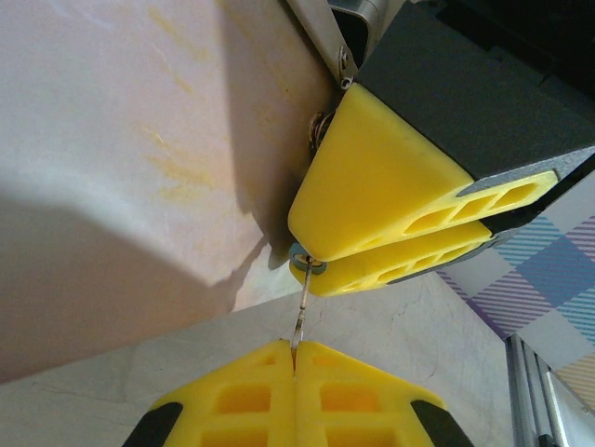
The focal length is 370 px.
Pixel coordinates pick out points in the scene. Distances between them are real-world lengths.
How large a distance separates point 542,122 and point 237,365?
0.08 m

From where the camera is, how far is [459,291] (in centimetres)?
64.3

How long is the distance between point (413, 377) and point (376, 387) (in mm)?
328

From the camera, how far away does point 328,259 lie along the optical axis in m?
0.09

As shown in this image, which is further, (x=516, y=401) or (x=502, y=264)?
(x=502, y=264)

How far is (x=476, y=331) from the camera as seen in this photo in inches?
20.69

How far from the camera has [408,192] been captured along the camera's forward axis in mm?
77

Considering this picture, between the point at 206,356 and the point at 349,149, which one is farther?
the point at 206,356

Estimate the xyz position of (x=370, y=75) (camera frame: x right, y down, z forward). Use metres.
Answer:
(0.018, -0.034, 0.083)

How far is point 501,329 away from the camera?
62.8 centimetres

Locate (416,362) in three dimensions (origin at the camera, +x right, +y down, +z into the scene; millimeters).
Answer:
(130, 143, 378)

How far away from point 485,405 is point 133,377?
38.6cm

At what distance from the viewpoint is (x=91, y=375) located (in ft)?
0.61

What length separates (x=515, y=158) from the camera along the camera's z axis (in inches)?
2.97

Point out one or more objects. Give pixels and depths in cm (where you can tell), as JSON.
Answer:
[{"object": "padlock", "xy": [305, 264], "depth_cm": 10.4}, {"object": "key", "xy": [299, 312]}]

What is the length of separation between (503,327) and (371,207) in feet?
2.20

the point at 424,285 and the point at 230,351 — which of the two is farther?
the point at 424,285

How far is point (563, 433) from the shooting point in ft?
1.54
